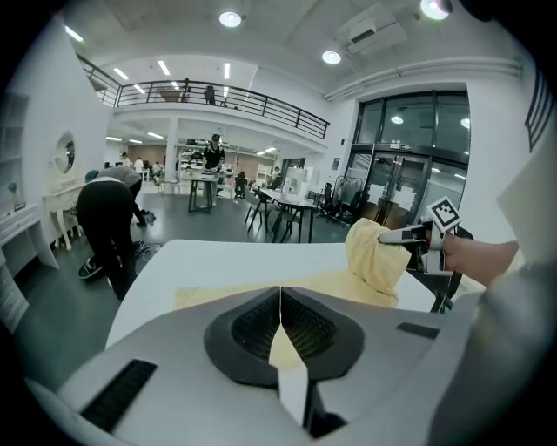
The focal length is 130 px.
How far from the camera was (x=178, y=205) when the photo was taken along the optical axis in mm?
2829

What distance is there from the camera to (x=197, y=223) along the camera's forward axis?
2.191 meters

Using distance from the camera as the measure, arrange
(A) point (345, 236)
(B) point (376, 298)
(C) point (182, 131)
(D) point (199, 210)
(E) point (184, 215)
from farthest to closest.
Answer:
(C) point (182, 131)
(A) point (345, 236)
(D) point (199, 210)
(E) point (184, 215)
(B) point (376, 298)

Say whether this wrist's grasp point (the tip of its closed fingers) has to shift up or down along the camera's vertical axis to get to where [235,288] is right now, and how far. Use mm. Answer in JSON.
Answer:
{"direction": "down", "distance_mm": 132}

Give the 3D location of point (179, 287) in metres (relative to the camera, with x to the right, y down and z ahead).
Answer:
(-0.268, 0.176, 0.281)

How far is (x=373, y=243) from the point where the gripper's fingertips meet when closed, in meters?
0.277

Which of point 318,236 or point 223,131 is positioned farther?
point 223,131

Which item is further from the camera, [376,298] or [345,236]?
[345,236]

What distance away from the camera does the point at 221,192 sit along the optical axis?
4.978m

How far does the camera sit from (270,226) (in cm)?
279.3

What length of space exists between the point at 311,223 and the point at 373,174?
3.042 meters

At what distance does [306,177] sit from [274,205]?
3.357 metres

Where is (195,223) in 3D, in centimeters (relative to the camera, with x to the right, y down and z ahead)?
(-154.6, 1.9, 216.9)

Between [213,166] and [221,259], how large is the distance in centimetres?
317.1

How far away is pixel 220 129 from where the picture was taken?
4342mm

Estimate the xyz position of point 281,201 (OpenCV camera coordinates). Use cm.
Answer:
(2.1, -27.6, 173.3)

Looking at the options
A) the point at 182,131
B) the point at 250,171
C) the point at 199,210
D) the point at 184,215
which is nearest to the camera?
the point at 184,215

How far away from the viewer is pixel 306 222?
362.1 centimetres

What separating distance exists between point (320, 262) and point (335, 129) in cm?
564.8

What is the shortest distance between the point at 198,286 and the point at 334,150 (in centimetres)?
549.1

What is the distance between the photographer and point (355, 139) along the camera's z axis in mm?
3875

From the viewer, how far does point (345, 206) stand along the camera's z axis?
4309mm

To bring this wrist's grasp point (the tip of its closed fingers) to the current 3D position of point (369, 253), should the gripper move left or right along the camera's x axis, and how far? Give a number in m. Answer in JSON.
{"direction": "right", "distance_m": 0.218}

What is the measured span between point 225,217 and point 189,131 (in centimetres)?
455.1

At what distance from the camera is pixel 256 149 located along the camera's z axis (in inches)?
225.46

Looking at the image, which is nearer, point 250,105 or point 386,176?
point 386,176

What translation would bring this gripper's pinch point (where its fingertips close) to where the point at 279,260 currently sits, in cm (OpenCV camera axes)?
(-0.9, 9.9, 41.1)
